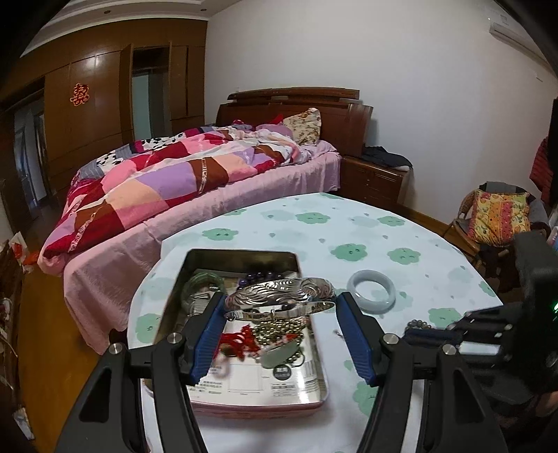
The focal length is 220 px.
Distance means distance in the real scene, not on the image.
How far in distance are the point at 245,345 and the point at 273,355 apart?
0.030 m

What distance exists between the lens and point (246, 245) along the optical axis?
36.0 cm

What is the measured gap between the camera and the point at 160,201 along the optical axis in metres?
0.742

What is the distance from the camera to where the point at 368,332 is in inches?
3.14

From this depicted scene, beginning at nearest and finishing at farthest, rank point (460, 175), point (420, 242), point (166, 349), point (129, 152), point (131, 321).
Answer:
point (166, 349), point (131, 321), point (420, 242), point (460, 175), point (129, 152)

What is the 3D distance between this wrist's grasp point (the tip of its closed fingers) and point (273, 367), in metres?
0.110

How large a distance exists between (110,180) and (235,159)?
0.682 meters

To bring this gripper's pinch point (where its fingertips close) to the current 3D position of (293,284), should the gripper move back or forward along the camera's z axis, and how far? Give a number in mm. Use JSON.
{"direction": "back", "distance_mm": 28}

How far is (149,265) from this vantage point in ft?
2.303

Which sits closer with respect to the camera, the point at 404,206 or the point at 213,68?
the point at 404,206

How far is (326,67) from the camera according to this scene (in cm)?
156.6

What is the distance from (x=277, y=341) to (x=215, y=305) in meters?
0.124

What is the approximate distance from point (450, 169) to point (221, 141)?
1.830m

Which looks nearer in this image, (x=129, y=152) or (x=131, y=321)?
(x=131, y=321)

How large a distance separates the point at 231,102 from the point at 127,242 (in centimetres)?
274.0

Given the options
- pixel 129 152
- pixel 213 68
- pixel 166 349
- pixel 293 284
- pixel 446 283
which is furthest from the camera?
pixel 213 68

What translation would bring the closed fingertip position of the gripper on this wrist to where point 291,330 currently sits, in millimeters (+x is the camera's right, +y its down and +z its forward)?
(10, 60, 83)

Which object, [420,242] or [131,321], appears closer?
[131,321]

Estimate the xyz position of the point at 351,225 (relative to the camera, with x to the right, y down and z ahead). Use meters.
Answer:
(0.143, -0.031, 0.424)

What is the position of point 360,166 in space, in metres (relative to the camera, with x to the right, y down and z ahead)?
(0.612, -0.570, 1.517)

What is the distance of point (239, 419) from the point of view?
0.446 ft

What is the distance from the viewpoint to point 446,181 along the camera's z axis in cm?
138.6

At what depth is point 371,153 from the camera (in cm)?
158.4

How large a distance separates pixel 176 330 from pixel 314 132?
175.0 centimetres

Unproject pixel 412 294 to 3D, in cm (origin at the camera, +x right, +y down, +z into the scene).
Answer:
(19.7, 8.2, 27.3)

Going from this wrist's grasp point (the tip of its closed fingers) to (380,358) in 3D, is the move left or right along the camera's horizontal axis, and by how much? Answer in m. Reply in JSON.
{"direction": "right", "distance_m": 0.038}

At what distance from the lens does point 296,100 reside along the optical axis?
5.868 feet
